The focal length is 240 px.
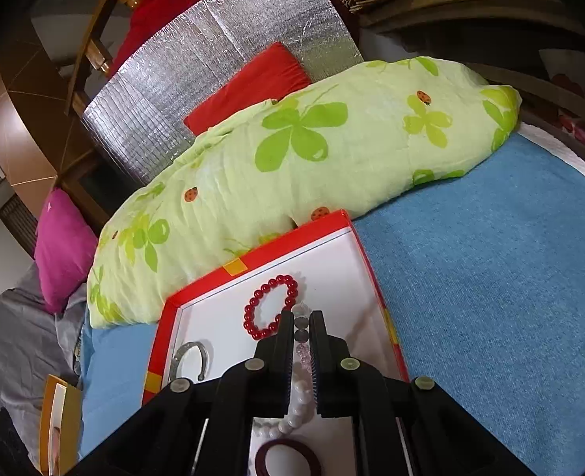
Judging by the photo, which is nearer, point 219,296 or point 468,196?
point 468,196

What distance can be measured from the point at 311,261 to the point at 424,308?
0.389ft

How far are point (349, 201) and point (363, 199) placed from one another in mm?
14

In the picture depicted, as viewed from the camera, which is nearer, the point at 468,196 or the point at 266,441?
the point at 266,441

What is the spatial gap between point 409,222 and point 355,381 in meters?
0.18

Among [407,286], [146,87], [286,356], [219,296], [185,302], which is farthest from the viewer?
[146,87]

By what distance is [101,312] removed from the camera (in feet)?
1.08

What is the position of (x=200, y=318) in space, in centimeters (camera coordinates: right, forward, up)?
(-11.4, 27.1, -9.8)

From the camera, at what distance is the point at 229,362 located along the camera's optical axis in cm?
20.3

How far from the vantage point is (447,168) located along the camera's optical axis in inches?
7.93

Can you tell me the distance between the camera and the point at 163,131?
0.74 meters

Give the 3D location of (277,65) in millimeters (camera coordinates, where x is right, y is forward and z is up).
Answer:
(-47, 586, 512)

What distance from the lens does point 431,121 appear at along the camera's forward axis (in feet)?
0.64

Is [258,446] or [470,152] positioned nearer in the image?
[258,446]

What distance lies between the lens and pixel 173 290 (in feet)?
0.96

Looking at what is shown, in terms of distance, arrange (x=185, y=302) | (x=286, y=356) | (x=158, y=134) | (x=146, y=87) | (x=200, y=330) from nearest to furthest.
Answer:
(x=286, y=356) → (x=200, y=330) → (x=185, y=302) → (x=146, y=87) → (x=158, y=134)

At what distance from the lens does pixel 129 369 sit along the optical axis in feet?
0.96

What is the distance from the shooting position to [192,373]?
217 millimetres

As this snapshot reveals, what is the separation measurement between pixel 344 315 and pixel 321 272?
0.174 feet

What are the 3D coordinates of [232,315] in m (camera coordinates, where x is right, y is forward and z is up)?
(-0.064, 0.245, -0.082)

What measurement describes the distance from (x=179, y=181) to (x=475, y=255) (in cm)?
33.8

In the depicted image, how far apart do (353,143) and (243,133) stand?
12.4 centimetres

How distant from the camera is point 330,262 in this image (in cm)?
22.5
